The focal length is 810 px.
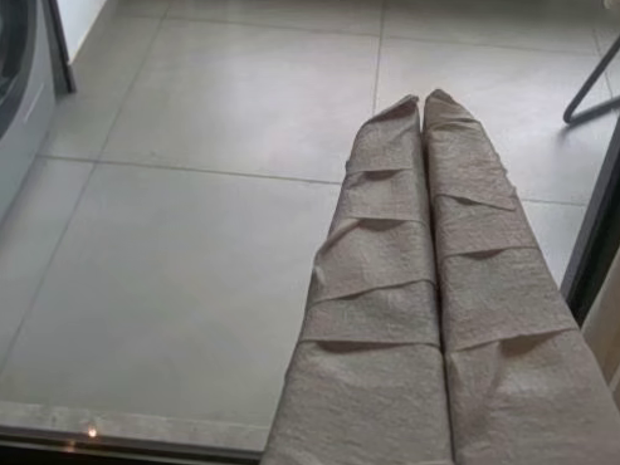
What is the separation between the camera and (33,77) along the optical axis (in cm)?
159.1

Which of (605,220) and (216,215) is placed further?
(216,215)

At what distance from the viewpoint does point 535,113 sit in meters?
1.845

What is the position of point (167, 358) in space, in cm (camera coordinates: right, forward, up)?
(-23.5, 142.6, -21.4)

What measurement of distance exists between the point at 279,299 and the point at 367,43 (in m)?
0.795

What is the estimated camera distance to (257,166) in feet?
5.662

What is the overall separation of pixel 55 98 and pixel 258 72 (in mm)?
460

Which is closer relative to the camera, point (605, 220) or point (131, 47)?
point (605, 220)

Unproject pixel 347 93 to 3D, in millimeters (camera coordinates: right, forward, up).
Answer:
(97, 1880, 323)

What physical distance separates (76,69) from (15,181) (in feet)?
1.345

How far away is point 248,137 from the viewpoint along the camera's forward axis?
1781 mm

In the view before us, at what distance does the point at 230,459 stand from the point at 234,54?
1061mm

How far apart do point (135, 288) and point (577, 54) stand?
4.028ft

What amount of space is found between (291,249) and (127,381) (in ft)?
1.285

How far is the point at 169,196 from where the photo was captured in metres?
1.669

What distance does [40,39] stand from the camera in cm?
158.6

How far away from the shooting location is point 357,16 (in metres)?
2.067

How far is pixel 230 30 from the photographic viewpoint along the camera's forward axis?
6.603 ft

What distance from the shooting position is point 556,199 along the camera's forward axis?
1.675m

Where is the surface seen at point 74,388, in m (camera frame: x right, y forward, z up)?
(-0.380, 1.389, -0.256)
